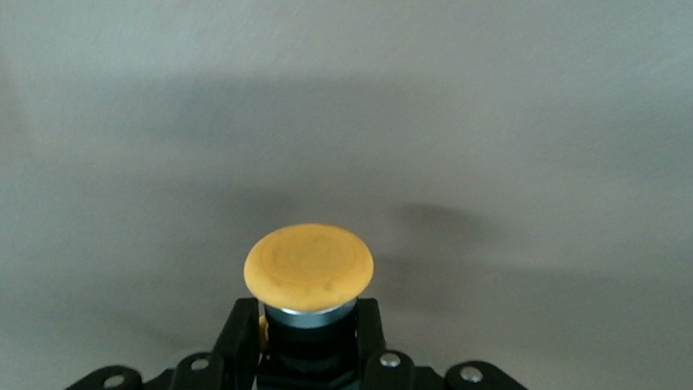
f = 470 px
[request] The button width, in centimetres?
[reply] 4.0 cm
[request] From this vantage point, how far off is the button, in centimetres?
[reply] 13.8 cm
